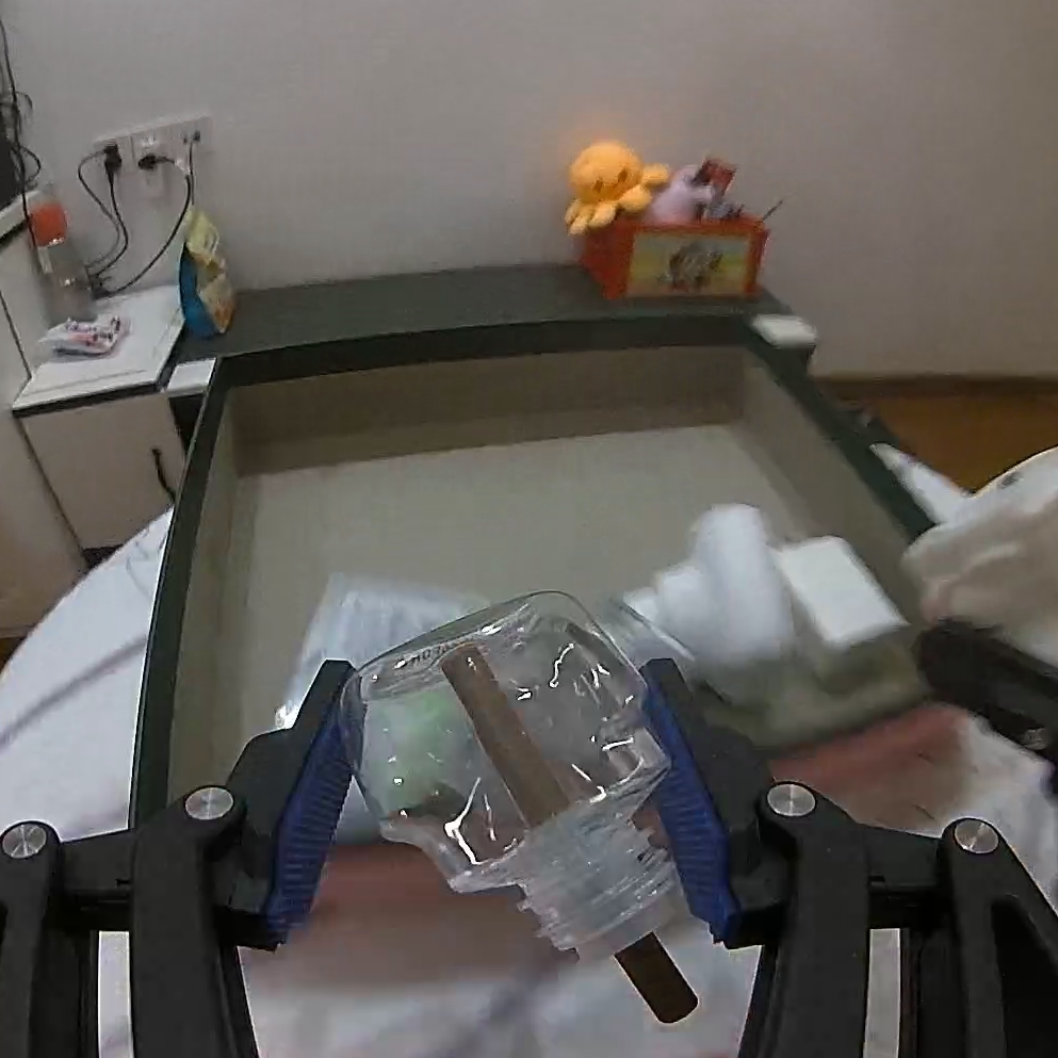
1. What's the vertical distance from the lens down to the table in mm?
201 mm.
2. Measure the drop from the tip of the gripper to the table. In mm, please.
85 mm.
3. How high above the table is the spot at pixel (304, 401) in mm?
27 mm.
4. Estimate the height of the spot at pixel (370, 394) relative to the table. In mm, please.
26 mm.
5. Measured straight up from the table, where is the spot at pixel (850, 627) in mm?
24 mm.
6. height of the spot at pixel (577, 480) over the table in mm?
0 mm.
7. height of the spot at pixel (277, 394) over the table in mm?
32 mm.
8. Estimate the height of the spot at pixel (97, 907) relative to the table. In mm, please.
123 mm.
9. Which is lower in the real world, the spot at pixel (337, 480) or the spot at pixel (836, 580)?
The spot at pixel (337, 480).
